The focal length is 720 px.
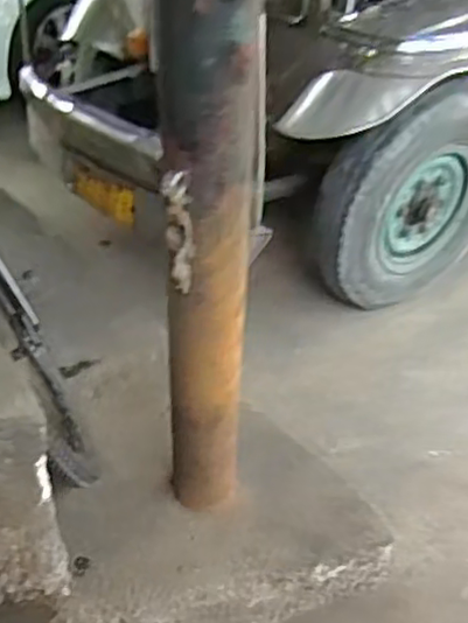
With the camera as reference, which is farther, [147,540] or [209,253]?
[147,540]

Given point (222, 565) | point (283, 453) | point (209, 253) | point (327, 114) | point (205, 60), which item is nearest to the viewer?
point (205, 60)

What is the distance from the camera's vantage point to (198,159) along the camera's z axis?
1.11 meters

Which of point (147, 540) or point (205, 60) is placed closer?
point (205, 60)

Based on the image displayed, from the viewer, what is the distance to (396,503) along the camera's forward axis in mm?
1880

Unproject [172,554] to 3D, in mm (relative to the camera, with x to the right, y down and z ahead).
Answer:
(-132, 533, 1510)

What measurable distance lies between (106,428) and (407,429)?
2.871 ft

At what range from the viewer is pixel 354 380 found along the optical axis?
2290mm

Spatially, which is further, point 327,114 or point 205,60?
point 327,114

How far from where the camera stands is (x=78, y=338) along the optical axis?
215.5 centimetres

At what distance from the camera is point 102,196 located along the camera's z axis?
2.58 m

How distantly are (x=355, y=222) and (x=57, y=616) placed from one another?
150.6 centimetres

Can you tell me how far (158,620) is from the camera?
54.61 inches

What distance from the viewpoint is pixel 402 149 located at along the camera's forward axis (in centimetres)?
227.8

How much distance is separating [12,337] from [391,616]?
1061mm

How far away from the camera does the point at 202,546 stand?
1530 millimetres

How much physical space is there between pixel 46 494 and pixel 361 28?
1615 mm

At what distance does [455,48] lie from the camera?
221.4 cm

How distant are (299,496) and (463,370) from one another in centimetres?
89.5

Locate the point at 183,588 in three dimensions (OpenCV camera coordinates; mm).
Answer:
(-101, 583, 1437)

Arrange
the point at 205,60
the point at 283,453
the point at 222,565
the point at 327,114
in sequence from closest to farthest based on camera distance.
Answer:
the point at 205,60 < the point at 222,565 < the point at 283,453 < the point at 327,114

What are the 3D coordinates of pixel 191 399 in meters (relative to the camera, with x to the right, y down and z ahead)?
(-0.082, 0.173, 1.391)

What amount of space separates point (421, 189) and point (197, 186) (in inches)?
57.53
